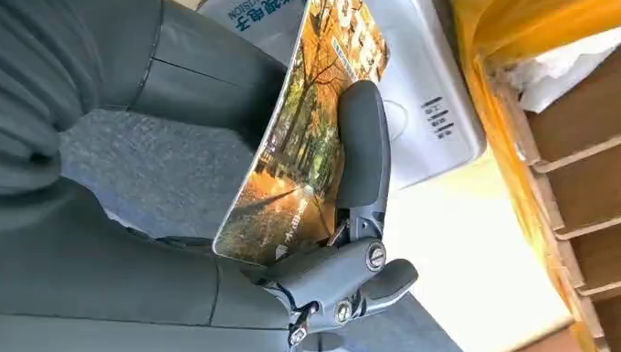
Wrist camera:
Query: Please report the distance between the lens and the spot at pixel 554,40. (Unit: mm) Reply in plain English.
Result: The spot at pixel 554,40 has a depth from the camera of 111 millimeters.
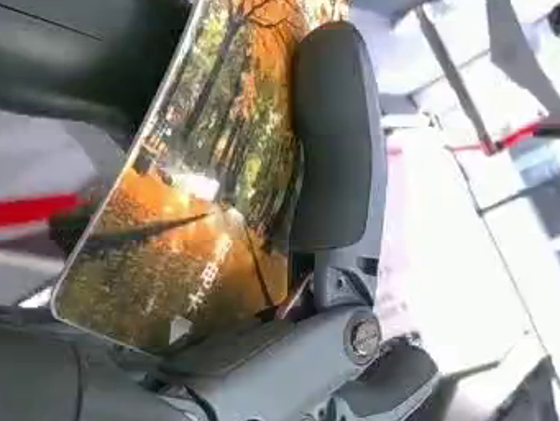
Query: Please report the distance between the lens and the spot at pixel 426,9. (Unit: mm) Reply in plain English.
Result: The spot at pixel 426,9 has a depth from the camera of 3863 millimeters.
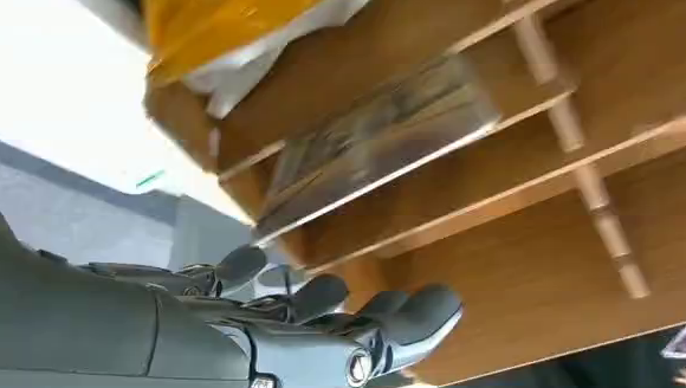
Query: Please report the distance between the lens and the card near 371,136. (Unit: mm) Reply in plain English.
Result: The card near 371,136 has a depth from the camera of 119 millimeters.
